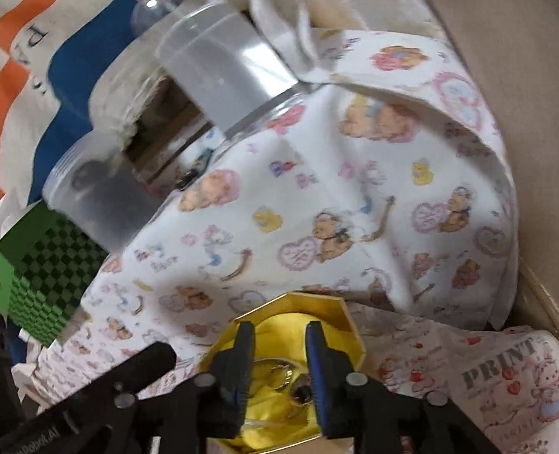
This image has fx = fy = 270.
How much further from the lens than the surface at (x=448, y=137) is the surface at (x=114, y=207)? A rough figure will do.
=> Approximately 7 cm.
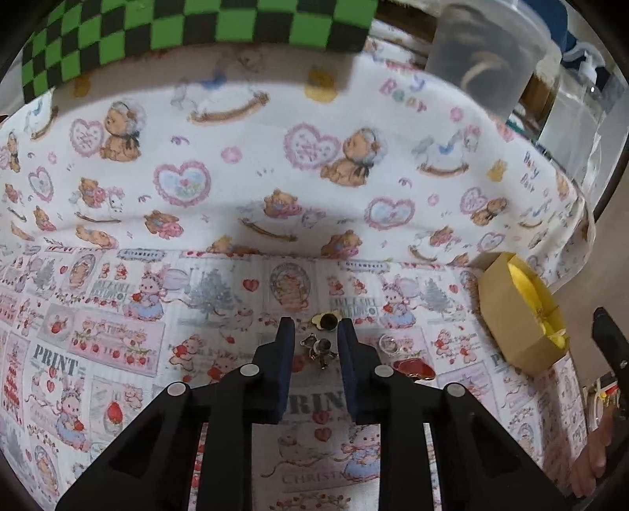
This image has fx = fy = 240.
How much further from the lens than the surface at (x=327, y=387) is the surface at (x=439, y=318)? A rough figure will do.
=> Approximately 5 cm.
